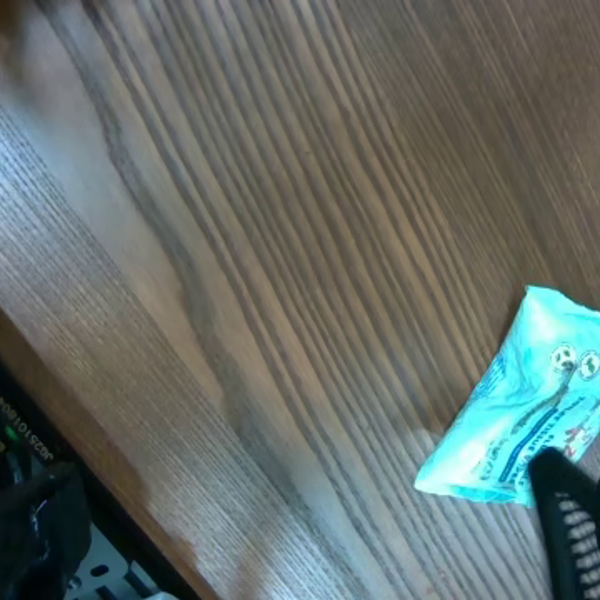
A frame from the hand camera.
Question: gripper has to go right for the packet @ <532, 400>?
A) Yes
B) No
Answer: A

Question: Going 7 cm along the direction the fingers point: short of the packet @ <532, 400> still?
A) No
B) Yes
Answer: B

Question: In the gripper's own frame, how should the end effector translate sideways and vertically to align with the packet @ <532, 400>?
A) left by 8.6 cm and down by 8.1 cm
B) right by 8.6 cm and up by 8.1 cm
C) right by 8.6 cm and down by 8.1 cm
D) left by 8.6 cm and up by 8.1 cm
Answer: C

